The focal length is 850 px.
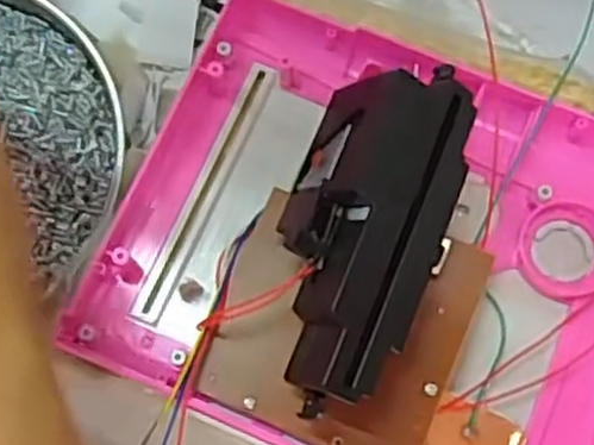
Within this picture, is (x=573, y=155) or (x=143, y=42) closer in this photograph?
(x=573, y=155)

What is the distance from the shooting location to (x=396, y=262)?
0.761ft

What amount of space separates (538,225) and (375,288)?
76 millimetres

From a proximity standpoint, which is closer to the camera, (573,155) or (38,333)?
(38,333)

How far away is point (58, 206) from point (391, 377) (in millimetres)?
132

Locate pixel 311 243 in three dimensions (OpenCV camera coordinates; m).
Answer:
(0.004, 0.006, 0.239)

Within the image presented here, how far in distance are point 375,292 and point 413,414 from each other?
48 millimetres

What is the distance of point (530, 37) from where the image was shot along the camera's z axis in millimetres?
323

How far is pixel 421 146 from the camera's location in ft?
0.79

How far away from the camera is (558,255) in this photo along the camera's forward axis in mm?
273

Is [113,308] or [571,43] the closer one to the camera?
[113,308]

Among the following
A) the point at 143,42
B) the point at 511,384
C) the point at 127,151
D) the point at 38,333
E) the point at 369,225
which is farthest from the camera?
the point at 143,42

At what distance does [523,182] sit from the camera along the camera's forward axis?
0.28 meters

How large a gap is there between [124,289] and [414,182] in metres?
0.10

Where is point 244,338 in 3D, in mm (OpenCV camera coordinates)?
(-16, 35, 255)

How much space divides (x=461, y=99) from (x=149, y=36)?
13.4 centimetres

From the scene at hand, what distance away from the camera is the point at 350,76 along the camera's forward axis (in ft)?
0.94

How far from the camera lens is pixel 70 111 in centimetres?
29.7

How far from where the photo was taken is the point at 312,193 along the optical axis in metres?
0.25

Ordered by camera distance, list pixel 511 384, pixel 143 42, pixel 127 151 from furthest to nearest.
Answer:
pixel 143 42
pixel 127 151
pixel 511 384

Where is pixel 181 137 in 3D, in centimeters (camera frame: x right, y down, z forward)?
(-3.8, -2.8, 28.0)

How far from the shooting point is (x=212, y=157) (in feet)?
0.93

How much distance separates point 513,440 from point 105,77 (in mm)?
182
